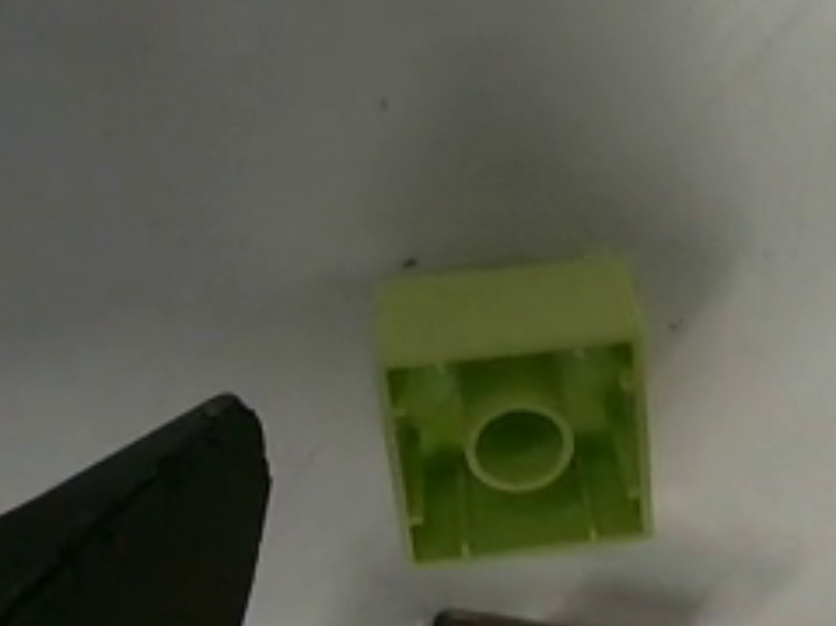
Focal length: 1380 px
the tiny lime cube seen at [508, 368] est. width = 31 millimetres.
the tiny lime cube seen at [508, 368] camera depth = 167 millimetres.
